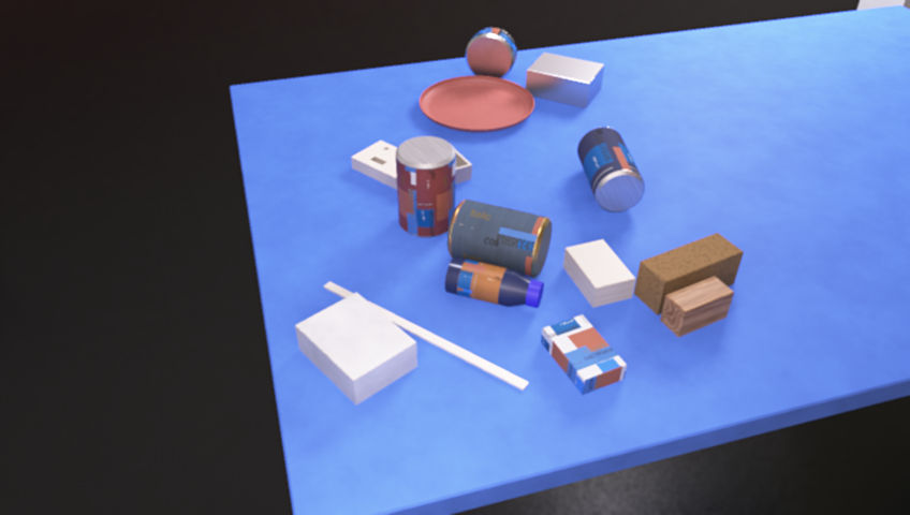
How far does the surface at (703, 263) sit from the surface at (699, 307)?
2.5 in
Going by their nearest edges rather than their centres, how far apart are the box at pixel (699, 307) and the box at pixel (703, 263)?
0.3 in
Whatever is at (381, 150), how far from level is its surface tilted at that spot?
2°
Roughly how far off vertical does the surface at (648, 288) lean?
0°
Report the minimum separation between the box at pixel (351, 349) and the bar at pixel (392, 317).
0.5 in
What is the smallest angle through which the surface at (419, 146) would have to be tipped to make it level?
0°
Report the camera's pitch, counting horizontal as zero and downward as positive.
39°
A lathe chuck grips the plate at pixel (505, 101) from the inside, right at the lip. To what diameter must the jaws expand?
7.2 in
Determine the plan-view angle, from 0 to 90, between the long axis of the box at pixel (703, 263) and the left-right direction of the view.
28°
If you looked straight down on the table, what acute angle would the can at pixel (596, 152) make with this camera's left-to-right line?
85°
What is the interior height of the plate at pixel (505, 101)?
0.5 in
